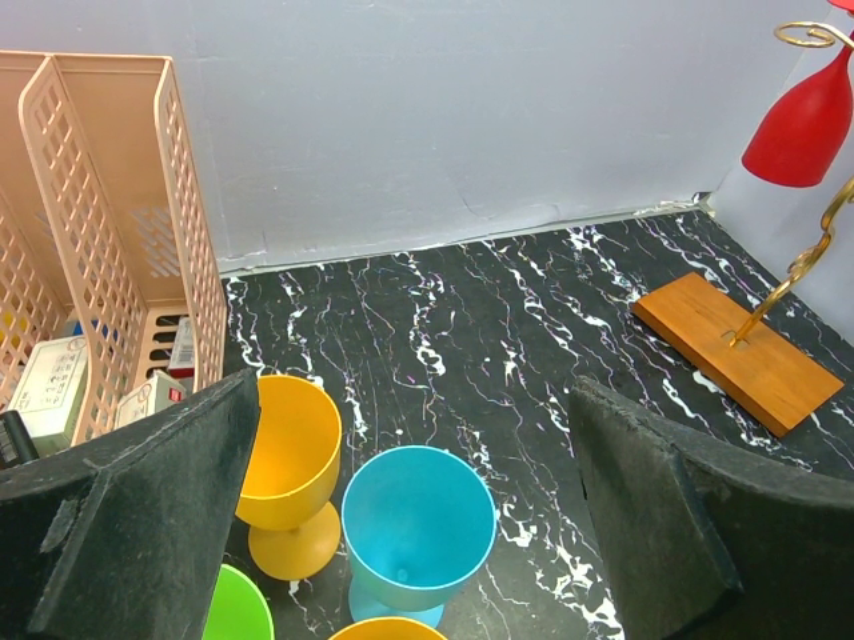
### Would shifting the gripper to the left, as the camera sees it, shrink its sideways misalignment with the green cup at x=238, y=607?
yes

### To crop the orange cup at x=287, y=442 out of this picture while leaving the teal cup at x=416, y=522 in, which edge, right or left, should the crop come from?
left

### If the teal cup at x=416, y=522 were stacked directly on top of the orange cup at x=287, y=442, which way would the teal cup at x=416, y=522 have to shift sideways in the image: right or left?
left

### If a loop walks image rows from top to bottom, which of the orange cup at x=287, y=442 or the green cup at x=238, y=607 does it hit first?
the orange cup

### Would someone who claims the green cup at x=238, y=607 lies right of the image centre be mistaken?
yes

